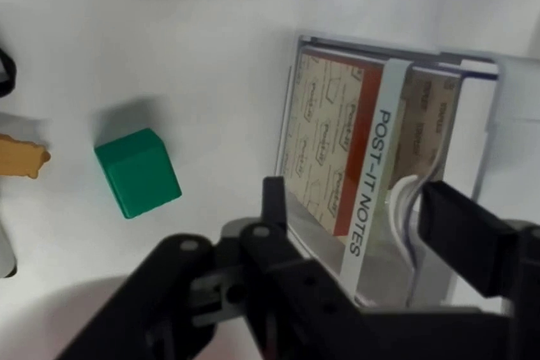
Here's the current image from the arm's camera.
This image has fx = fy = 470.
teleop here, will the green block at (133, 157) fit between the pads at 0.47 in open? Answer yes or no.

No

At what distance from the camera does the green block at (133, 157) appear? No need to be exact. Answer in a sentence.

It's about 9 in away.

